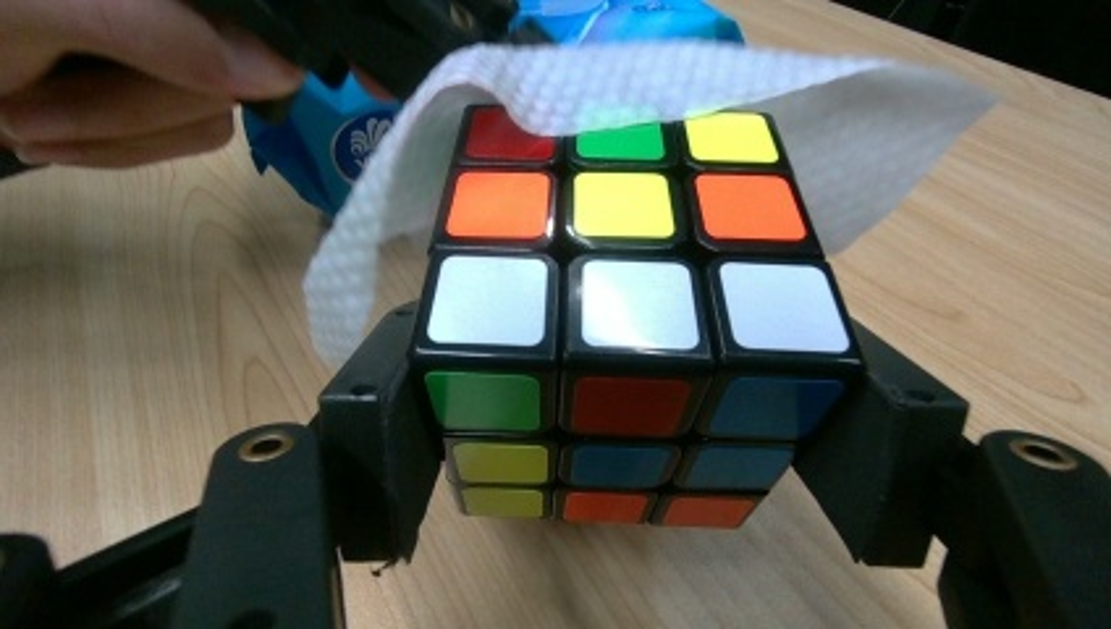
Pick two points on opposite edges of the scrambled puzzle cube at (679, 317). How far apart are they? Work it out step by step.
Actual span ≈ 5.5 cm
Opposite edges: (421, 312), (848, 321)
Apparent span = √((848 - 421)² + (321 - 312)²) = 427 px
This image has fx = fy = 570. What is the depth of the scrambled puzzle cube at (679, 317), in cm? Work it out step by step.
Depth = focal length · actual span / apparent span = 570 · 5.5 / 427 = 7.3 cm
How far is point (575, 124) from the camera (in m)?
0.090
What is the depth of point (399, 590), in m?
0.139
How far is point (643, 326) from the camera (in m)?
0.072
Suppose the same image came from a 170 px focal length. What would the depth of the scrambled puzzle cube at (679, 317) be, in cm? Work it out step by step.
Depth = focal length · actual span / apparent span = 170 · 5.5 / 427 = 2.2 cm
